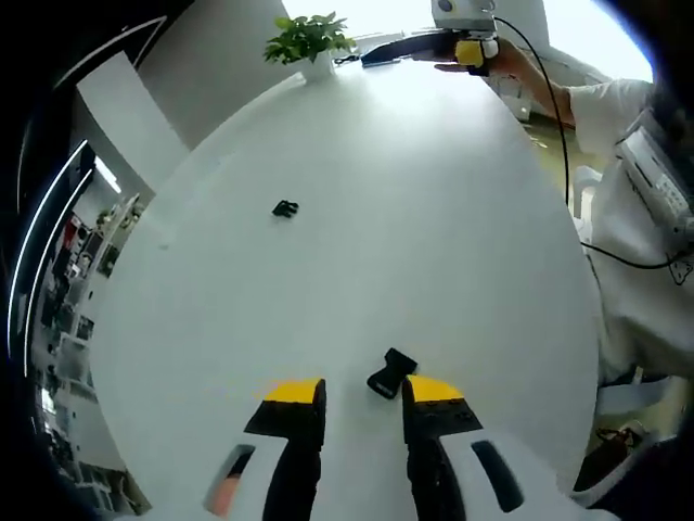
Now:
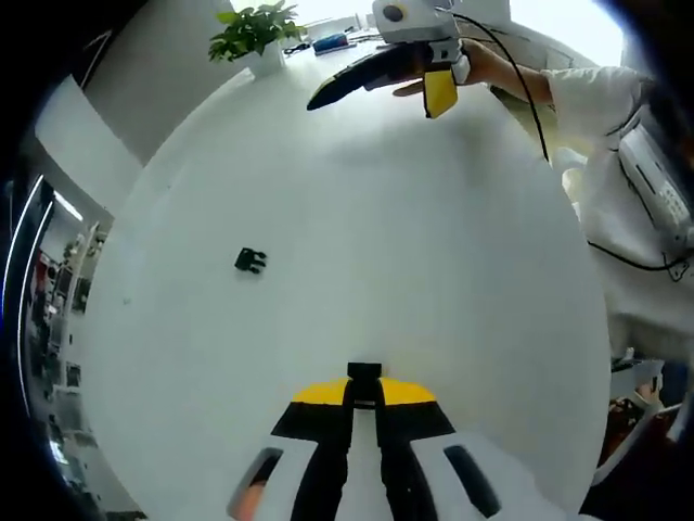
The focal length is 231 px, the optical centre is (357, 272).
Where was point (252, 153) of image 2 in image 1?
[299, 140]
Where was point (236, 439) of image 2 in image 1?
[233, 345]
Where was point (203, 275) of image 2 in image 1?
[243, 220]
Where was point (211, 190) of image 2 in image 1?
[261, 164]
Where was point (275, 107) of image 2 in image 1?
[322, 108]
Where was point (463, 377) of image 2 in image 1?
[440, 300]
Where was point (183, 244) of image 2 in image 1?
[230, 201]
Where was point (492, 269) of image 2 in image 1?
[475, 224]
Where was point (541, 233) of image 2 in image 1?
[525, 206]
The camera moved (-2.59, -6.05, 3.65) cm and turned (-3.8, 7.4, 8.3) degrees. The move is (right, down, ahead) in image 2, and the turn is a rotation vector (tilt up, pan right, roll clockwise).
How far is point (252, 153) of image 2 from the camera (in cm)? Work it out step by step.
Same point in image 1: (299, 140)
Lens distortion: too large to triangulate
Estimated depth ≈ 26.7 cm
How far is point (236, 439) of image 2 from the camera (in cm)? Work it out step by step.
Same point in image 1: (233, 345)
Lens distortion: too large to triangulate
Estimated depth ≈ 12.5 cm
